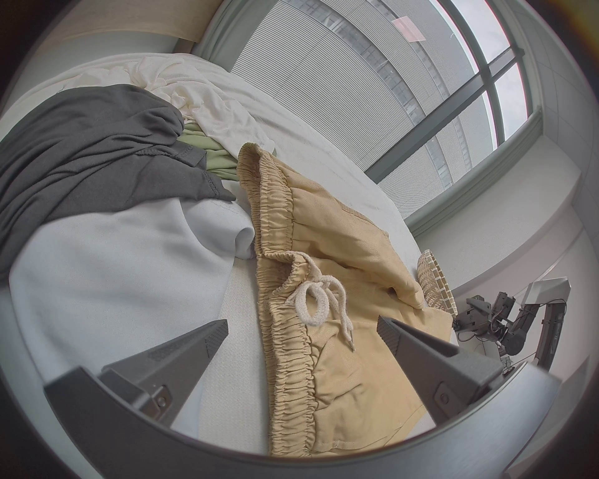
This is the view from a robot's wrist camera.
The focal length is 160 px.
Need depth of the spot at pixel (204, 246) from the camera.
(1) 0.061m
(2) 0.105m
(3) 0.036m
(2) 0.105m

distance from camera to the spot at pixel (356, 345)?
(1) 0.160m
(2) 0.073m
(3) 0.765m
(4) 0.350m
(1) 0.160m

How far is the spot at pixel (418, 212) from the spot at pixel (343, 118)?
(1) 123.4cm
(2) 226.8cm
(1) 123.4cm

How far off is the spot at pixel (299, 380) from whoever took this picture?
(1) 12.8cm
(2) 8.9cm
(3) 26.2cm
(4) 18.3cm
(2) 8.9cm

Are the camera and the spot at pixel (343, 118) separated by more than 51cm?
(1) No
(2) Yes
(2) Yes

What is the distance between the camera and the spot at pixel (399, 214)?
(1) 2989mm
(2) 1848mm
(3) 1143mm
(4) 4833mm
(3) 1143mm

